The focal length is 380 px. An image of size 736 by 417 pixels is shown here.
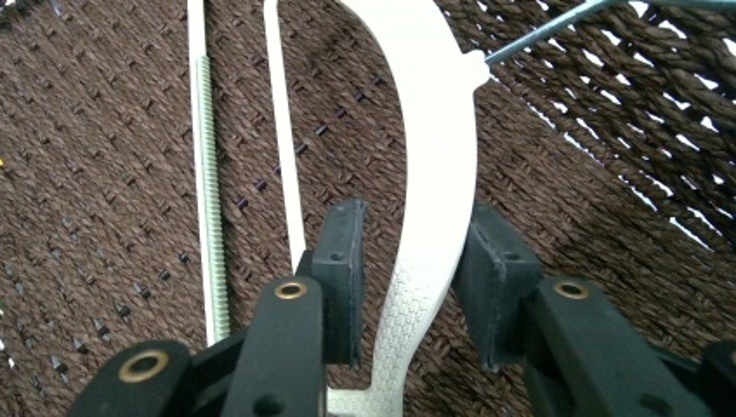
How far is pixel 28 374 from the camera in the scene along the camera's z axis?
169mm

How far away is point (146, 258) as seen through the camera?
6.85 inches

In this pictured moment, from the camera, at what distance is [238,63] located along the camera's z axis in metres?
0.19

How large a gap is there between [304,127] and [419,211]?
0.365ft

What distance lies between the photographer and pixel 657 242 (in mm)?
149

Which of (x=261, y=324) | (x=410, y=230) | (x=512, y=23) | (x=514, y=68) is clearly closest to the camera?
(x=261, y=324)

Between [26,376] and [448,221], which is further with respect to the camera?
[26,376]

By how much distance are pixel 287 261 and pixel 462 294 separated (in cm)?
9.7

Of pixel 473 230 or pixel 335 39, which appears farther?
pixel 335 39

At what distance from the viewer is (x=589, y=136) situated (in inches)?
6.18

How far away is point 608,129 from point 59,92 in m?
0.27

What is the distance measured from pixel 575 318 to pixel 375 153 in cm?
12.1

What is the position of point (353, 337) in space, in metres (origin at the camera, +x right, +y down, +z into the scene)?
(-0.003, 0.026, 0.077)

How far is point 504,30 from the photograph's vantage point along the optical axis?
149mm

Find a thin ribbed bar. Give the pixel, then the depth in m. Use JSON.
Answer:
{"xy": [209, 216], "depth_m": 0.171}

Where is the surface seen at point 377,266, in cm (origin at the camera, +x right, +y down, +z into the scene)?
(0.4, 2.5, 16.2)

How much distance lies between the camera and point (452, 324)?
0.15 m

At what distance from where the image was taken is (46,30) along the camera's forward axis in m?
0.21
